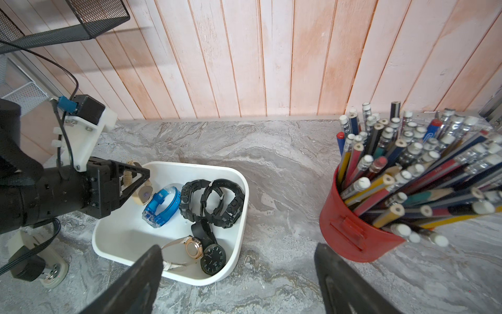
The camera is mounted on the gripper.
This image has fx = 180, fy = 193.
If the tan-strapped watch at pixel (141, 194) were pushed sideways toward the image's middle, would it go left or right?
(1) left (2) right
2

When the gripper slides sideways to push the tan-strapped watch at pixel (141, 194), which side of the gripper leads, left or right, from the camera's view?
(1) right (2) left
2

Stitching this image onto the left end of a panorama, would the blue watch at pixel (161, 207) sit nearer the stitch line than the far edge?
(1) yes (2) no
2

